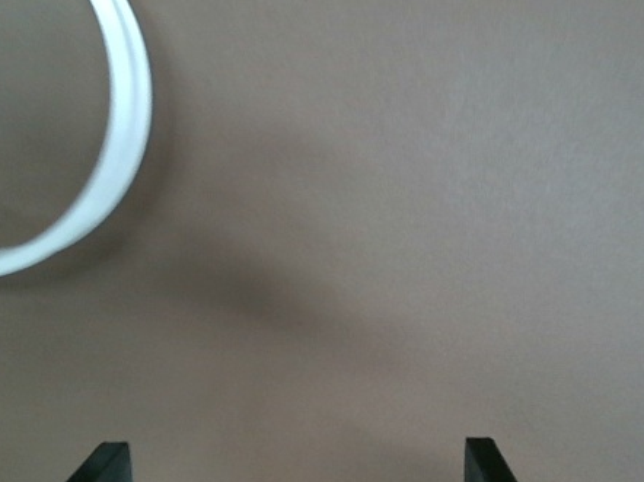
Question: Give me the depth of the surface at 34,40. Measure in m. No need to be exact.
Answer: Looks like 0.23 metres.

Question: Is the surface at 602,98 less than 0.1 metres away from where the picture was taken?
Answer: No.

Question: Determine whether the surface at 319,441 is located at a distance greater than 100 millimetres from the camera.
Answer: Yes.

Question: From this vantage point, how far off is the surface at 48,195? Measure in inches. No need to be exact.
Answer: About 10 inches.

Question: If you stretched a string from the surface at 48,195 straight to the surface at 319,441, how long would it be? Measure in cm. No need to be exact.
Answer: About 17 centimetres.

